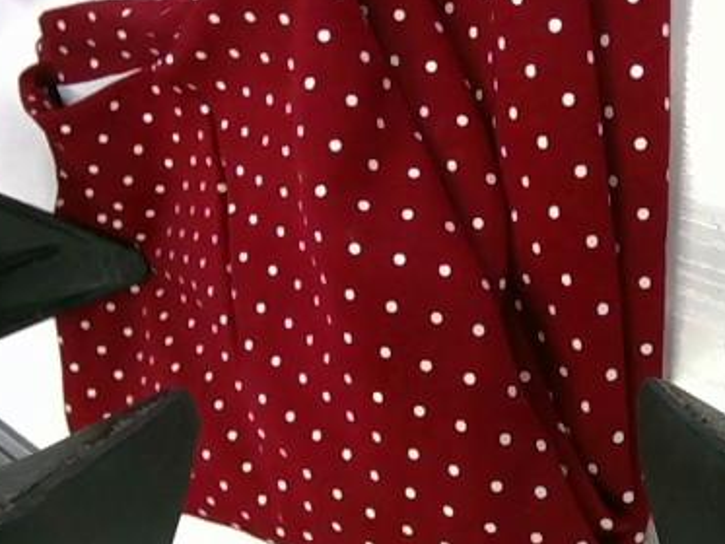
Which lies at a shorter distance from the camera: the point at (156, 14) or the point at (519, 492)?
Answer:
point at (519, 492)
Please report the distance between the lens and the point at (111, 280). Report lengths in centimetres.
Answer:
30.8
Which one is less deep in the scene, the point at (59, 535) or the point at (508, 410)?
Answer:
point at (59, 535)
dist the point at (580, 168) to the point at (379, 241) (centimetres)?
Answer:
5.6
Quick check: how far is the point at (508, 410) from the point at (111, 280) (centimetres)?
Answer:
17.6
Give me the range from the camera to the point at (580, 168). Report lengths in centimetres.
Answer:
19.0
